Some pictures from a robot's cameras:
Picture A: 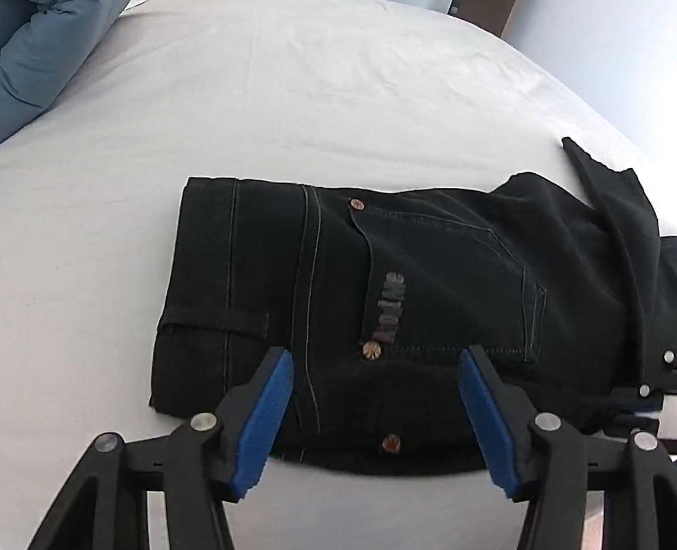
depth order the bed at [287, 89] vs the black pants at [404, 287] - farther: The bed.
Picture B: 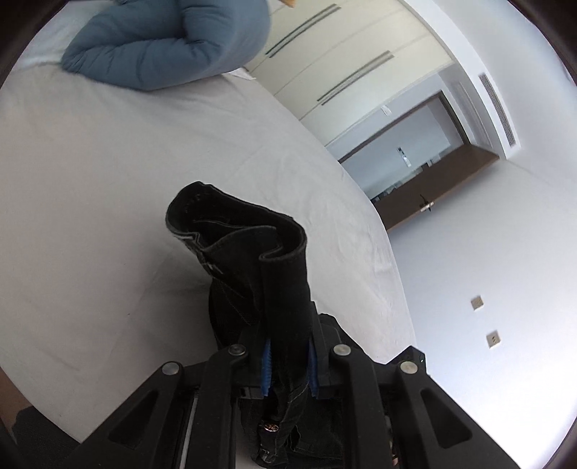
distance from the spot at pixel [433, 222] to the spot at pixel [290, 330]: 309 centimetres.
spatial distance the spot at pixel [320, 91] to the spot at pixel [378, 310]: 278 centimetres.
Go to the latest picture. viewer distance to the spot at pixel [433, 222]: 247 centimetres.
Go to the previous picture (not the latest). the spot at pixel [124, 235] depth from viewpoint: 22 centimetres.
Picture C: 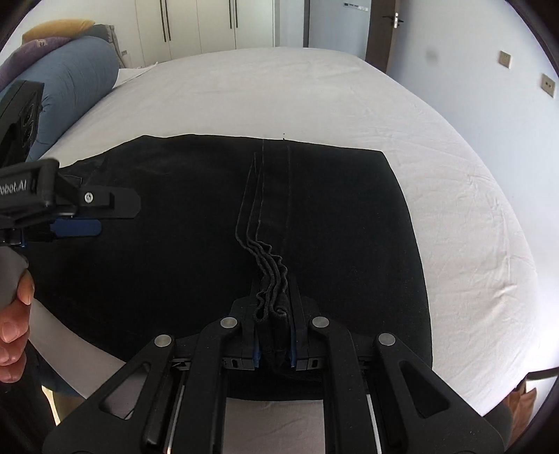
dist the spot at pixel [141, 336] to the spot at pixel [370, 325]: 16 centimetres.
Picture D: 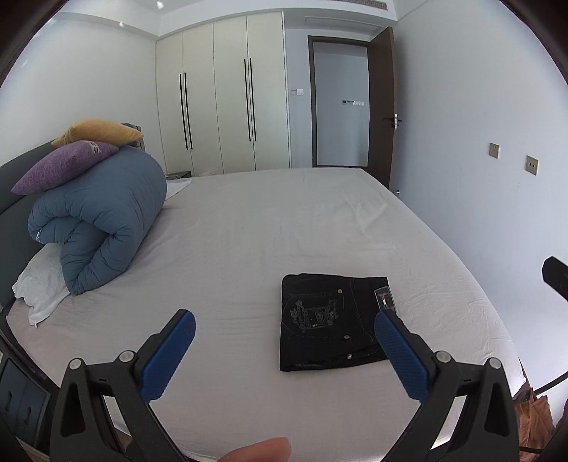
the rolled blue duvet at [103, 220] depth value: 54 centimetres.
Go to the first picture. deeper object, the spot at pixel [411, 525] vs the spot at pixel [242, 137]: The spot at pixel [242, 137].
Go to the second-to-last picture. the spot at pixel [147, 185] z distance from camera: 21 centimetres.
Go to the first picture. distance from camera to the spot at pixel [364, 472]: 17 centimetres.
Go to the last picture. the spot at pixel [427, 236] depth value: 75 centimetres.
